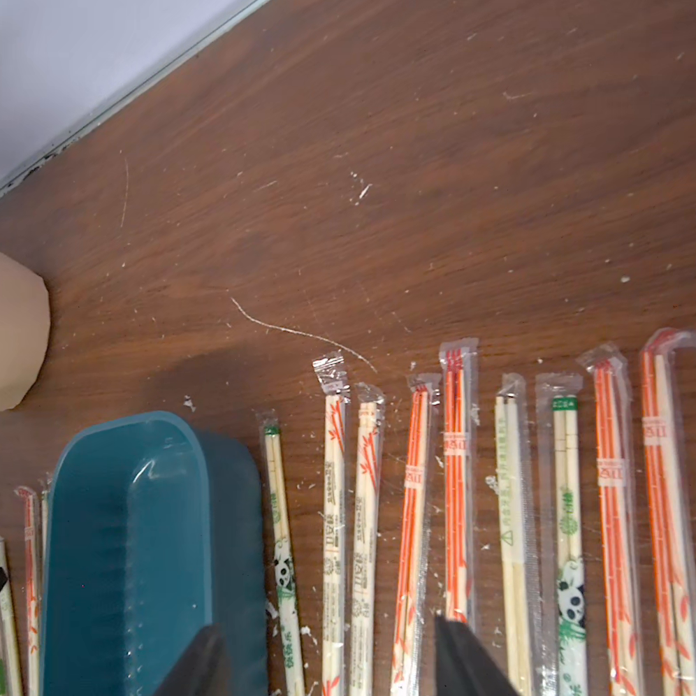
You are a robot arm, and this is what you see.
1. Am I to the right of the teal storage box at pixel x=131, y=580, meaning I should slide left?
yep
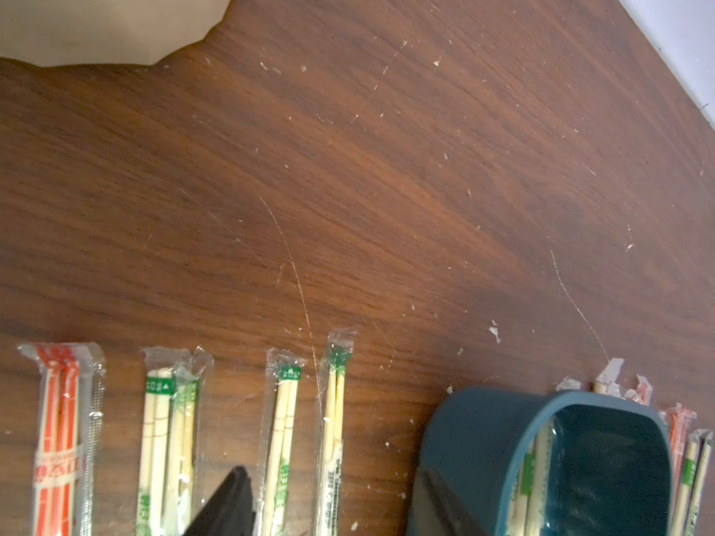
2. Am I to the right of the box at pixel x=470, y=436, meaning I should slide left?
nope
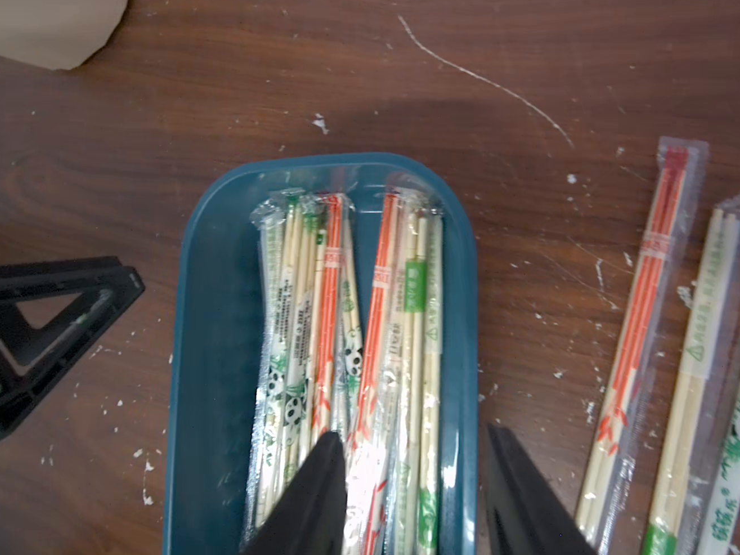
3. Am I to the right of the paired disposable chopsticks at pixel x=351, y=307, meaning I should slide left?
yep
